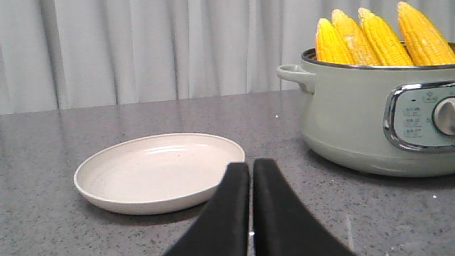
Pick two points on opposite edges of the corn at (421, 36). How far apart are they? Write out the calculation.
Real span ≈ 4.4 cm
Endpoints: (407, 45), (435, 28)
Span in the image = √((435 - 407)² + (45 - 28)²) = 33 px
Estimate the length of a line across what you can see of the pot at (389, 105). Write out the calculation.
Real span ≈ 11.9 cm
Endpoints: (388, 66), (392, 175)
Span in the image = √((392 - 388)² + (175 - 66)²) = 109 px
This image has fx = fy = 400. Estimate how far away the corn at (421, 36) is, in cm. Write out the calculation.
Distance from the camera = focal length × real span / span in the image = 400 × 4.4 / 33 = 53.3 cm
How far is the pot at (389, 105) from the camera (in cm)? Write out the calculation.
Distance from the camera = focal length × real span / span in the image = 400 × 11.9 / 109 = 43.7 cm
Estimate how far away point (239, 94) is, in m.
0.908
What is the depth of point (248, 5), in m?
0.874
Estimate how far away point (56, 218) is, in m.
0.415
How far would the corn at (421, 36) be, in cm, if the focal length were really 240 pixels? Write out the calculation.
Distance from the camera = focal length × real span / span in the image = 240 × 4.4 / 33 = 32.0 cm
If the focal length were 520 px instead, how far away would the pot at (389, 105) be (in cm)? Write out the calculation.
Distance from the camera = focal length × real span / span in the image = 520 × 11.9 / 109 = 56.8 cm
